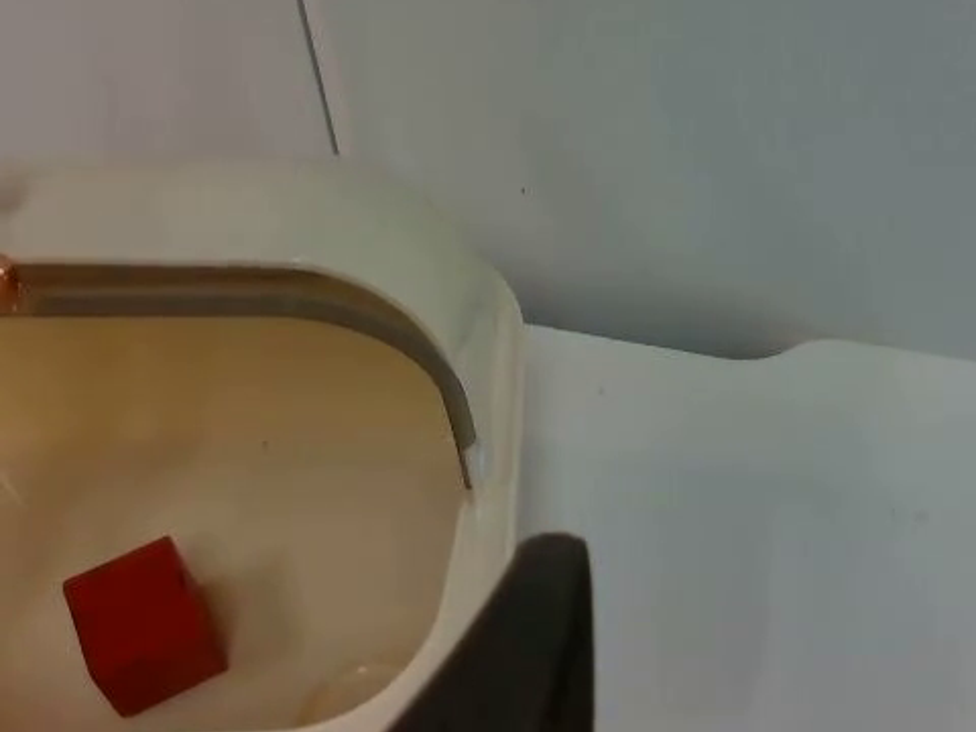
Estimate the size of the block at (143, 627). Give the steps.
True span ≈ 6.8 cm
Edge pixels: (111, 560), (176, 696)
Apparent span = √((176 − 111)² + (696 − 560)²) = 151 px
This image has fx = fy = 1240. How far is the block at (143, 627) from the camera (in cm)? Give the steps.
Depth = focal length × true span / apparent span = 1240 × 6.8 / 151 = 55.8 cm
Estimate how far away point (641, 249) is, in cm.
71.6
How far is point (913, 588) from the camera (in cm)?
62.3
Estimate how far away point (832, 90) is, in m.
0.601
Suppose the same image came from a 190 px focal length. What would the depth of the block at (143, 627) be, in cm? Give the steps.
Depth = focal length × true span / apparent span = 190 × 6.8 / 151 = 8.6 cm
